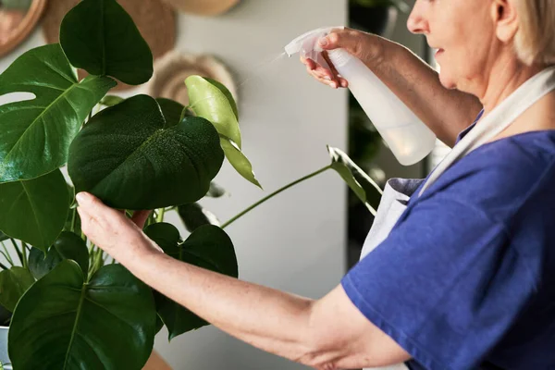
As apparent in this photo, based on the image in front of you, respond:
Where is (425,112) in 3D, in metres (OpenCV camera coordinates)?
(0.25, -0.12, 1.24)

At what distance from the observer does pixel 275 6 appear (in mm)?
2287

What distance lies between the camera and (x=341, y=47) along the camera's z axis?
118 centimetres

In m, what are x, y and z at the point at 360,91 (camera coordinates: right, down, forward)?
(0.14, -0.16, 1.24)

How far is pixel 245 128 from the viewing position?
2.29 metres

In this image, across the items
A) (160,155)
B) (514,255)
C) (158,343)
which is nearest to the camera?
(514,255)

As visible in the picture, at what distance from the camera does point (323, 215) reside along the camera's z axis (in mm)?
2408

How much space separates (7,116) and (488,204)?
70cm

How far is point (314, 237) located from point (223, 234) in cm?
117

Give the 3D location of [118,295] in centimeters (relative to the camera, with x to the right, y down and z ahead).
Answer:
(-24, 17, 112)

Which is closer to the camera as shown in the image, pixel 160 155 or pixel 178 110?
pixel 160 155

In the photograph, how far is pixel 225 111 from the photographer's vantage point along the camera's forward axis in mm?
1224

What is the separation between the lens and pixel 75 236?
1.32m

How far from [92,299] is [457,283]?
62cm

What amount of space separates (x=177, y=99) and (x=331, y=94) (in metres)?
0.50

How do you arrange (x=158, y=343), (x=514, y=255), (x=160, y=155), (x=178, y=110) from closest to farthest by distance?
(x=514, y=255), (x=160, y=155), (x=178, y=110), (x=158, y=343)

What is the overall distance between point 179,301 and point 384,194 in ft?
1.17

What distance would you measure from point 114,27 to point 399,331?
64cm

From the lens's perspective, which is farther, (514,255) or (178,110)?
(178,110)

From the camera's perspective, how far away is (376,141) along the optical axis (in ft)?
9.12

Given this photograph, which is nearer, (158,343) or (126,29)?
(126,29)

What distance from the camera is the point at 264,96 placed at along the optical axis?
2309 millimetres

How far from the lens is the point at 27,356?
108 centimetres
